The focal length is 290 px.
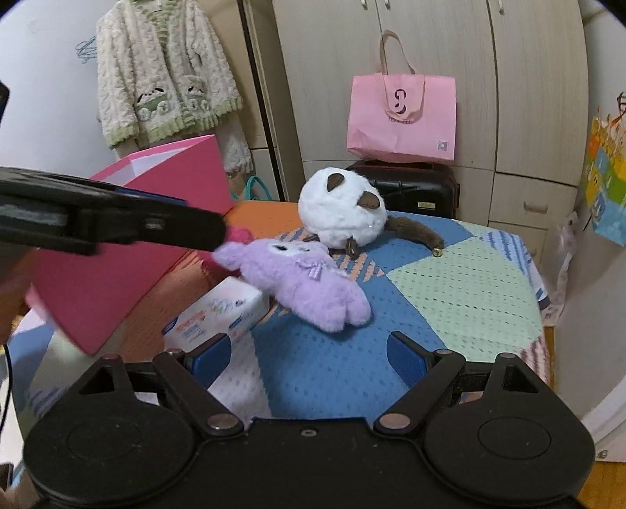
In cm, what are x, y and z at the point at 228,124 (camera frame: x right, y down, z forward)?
(-34.0, -63.4, 110.8)

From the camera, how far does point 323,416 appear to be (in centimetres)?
15.3

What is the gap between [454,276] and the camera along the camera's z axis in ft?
0.75

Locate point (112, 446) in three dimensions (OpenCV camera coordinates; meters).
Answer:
(-0.039, 0.035, 0.041)

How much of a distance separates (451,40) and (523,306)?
85.0 cm

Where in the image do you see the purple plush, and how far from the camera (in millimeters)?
[309, 286], 184 millimeters

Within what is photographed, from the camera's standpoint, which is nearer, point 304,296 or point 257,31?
point 304,296

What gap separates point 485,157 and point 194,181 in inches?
34.61

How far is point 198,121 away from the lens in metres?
0.95

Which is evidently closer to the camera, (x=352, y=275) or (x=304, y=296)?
(x=304, y=296)

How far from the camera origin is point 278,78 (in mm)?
1052

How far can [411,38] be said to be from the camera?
2.054ft

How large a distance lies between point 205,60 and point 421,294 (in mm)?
1161

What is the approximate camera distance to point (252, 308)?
0.693ft

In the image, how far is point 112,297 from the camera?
0.23m

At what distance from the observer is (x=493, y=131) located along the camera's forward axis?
700 millimetres

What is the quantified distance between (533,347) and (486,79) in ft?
2.82

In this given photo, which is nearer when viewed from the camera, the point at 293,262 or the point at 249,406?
the point at 249,406
